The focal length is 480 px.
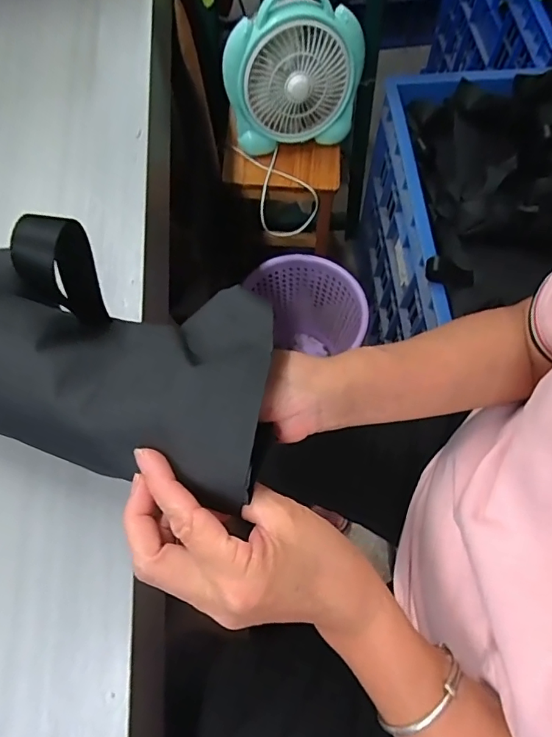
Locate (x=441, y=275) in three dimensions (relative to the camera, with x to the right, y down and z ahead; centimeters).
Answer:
(26.2, -14.5, 76.8)

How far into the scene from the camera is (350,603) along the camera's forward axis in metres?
0.253

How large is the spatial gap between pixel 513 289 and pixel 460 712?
629 mm

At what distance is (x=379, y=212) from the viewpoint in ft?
3.648

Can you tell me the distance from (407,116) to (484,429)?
2.372ft

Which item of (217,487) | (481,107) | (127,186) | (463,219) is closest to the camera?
(217,487)

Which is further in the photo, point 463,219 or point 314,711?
point 463,219

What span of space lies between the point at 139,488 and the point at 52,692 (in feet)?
0.732

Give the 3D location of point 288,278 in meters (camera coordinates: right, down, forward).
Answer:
(0.028, -0.194, 1.073)

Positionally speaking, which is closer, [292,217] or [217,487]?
[217,487]

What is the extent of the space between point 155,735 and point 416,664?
0.336m

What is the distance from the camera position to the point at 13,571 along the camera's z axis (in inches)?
15.24

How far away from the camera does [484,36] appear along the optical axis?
1.220m

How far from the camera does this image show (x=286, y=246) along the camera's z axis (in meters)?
1.083

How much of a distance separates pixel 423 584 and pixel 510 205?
25.39 inches

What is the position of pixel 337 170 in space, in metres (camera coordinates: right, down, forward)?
(0.117, -0.371, 0.934)

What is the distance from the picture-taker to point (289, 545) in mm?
248

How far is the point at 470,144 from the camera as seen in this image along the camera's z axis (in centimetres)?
85.8

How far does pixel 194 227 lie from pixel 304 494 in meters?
0.612

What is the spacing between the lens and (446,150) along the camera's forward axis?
87.1cm

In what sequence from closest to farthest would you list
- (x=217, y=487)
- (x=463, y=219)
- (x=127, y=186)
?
1. (x=217, y=487)
2. (x=127, y=186)
3. (x=463, y=219)

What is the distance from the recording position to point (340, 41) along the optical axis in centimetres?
80.2

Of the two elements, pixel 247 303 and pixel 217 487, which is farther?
pixel 247 303
